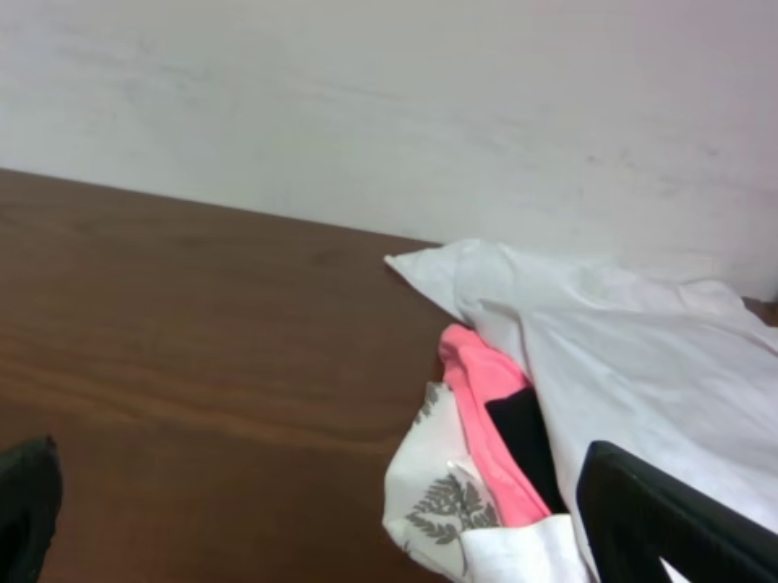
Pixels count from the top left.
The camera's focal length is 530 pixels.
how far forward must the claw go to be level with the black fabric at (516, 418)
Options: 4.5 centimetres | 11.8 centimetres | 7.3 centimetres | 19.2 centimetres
19.2 centimetres
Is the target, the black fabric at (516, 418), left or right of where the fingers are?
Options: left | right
right
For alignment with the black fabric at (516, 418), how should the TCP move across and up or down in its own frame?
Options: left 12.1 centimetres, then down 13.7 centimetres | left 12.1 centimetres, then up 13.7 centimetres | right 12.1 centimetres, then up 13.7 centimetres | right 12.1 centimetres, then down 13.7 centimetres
right 12.1 centimetres, then down 13.7 centimetres
